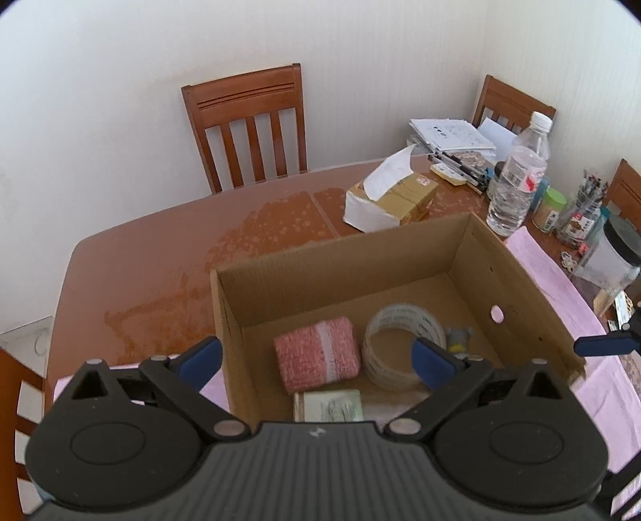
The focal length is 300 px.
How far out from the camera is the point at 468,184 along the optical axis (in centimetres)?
54.4

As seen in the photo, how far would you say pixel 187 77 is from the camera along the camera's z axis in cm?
72.8

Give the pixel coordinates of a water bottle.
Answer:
(517,176)

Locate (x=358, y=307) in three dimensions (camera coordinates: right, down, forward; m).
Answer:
(0.048, 0.046, 0.351)

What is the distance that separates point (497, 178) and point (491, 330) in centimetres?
31.9

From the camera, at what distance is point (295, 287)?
0.304 metres

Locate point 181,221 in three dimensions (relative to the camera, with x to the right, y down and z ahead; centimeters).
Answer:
(-23.8, -8.3, 47.9)

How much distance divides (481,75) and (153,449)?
1611 millimetres

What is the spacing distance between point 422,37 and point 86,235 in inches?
61.63

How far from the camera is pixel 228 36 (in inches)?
26.79

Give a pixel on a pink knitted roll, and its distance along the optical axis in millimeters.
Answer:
[317, 352], 280 millimeters

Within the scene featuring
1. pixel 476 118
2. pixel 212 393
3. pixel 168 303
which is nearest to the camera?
pixel 212 393

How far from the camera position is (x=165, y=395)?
0.072 metres

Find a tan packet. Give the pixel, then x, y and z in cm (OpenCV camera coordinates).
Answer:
(396, 196), at (11.2, -10.3, 40.6)

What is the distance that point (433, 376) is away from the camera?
0.113 m

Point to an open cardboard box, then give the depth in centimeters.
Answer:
[344,255], 29.1 centimeters

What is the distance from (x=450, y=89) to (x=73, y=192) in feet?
5.300

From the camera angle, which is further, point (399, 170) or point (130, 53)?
point (130, 53)

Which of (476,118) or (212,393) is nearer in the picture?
(212,393)

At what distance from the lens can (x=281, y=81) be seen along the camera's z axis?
82.5 cm

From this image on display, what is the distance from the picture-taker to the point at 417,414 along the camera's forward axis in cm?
6.5
